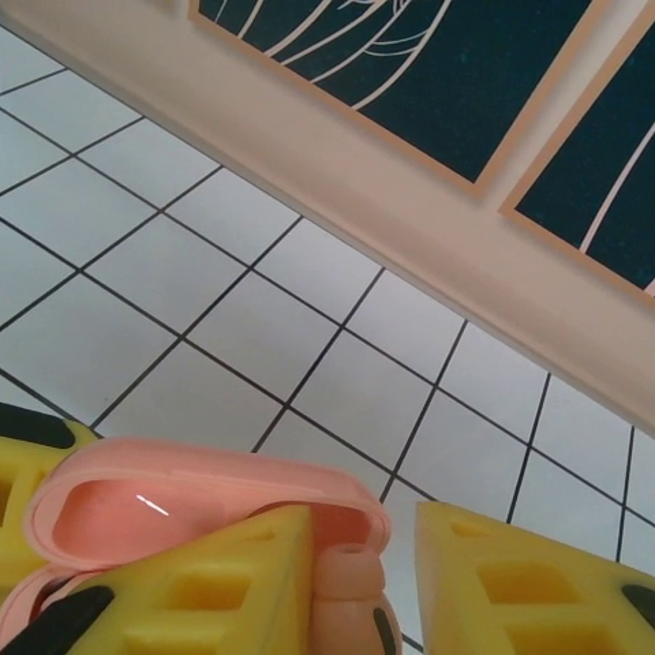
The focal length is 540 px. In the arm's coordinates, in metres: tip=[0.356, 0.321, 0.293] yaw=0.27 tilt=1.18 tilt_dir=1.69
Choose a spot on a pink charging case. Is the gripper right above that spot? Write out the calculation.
Pink charging case: pixel (126, 498)
Where the gripper would land: (363, 532)
Error right in the image ≈ -0.039 m
Error up in the image ≈ 0.000 m
Image right, in the arm's axes = (cos(yaw), sin(yaw)) = (cos(0.27), sin(0.27)) = (0.964, 0.267)
Image up, in the arm's axes = (-sin(yaw), cos(yaw)) = (-0.267, 0.964)
Move = error right * image right + error up * image up = -0.039 * (0.964, 0.267) + 0.000 * (-0.267, 0.964) = (-0.038, -0.010) m
Goal = tip + move = (0.356, 0.321) + (-0.038, -0.010) = (0.318, 0.311) m
Distance to move = sqrt((-0.038)^2 + (-0.010)^2) = 0.039 m
Lined up (within 0.02 m)? 0.039 >= 0.02, so no
